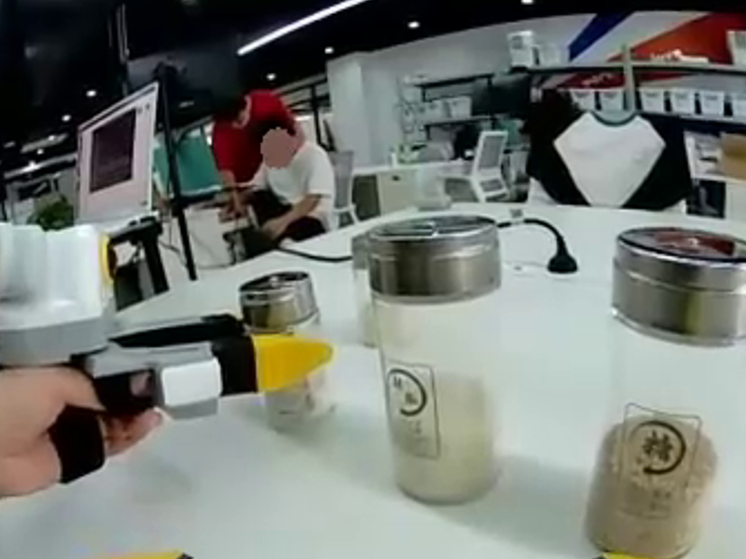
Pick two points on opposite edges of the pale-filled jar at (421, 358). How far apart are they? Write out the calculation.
Actual size ≈ 4.4 cm
Edges: (379, 358), (491, 358)
Apparent size = 491 − 379 = 112 px
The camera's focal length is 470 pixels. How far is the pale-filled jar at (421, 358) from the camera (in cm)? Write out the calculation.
Distance from the camera = focal length × actual size / apparent size = 470 × 4.4 / 112 = 18.5 cm
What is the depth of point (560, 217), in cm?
89.8
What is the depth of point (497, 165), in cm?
321.3
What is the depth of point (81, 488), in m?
0.237
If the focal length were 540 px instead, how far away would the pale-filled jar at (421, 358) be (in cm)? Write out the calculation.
Distance from the camera = focal length × actual size / apparent size = 540 × 4.4 / 112 = 21.2 cm
